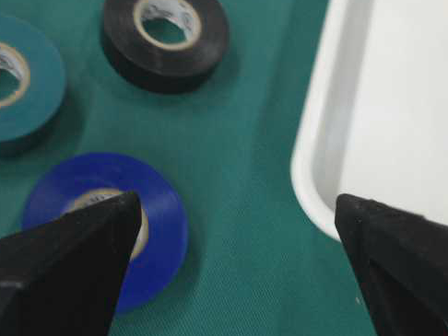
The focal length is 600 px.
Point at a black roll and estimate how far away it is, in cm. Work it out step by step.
Pixel: (158, 66)
Edge pixels: (102, 27), (229, 35)
Size in pixels = √((229 - 102)² + (35 - 27)²) = 127 px
True size ≈ 7.0 cm
Depth = focal length · true size / size in pixels = 600 · 7.0 / 127 = 33.1 cm
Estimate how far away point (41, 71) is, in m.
0.295
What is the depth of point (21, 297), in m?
0.087
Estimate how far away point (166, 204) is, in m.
0.287
